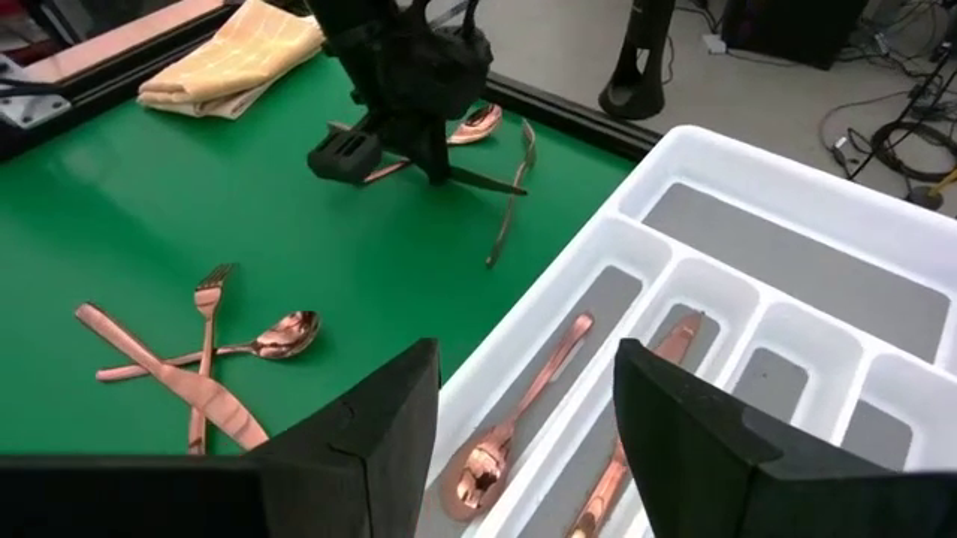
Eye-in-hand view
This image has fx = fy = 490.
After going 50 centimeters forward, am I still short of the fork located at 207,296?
No
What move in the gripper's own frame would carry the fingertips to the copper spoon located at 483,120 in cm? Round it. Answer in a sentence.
The gripper-frame move from the fingertips to the copper spoon located at 483,120 is 1 centimeter left, 3 centimeters up and 41 centimeters forward.
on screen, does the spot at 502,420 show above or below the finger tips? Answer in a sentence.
The spot at 502,420 appears below the finger tips in the photo.
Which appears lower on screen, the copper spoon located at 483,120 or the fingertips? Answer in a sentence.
In the 2D image, the fingertips appear lower than the copper spoon located at 483,120.
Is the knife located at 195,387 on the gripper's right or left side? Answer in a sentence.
To line up with the knife located at 195,387, the gripper must shift left.
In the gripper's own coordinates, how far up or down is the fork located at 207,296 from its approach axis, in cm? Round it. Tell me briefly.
It's 9 centimeters down in the gripper's frame.
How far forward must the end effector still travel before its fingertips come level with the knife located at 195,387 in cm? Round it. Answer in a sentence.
For the fingertips to be even with the knife located at 195,387, the arm must advance 18 centimeters.
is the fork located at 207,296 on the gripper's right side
No
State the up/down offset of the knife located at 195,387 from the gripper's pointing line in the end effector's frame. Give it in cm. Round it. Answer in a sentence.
In the eye-in-hand camera, the up/down gap between the gripper's aim and the knife located at 195,387 is 14 centimeters down.
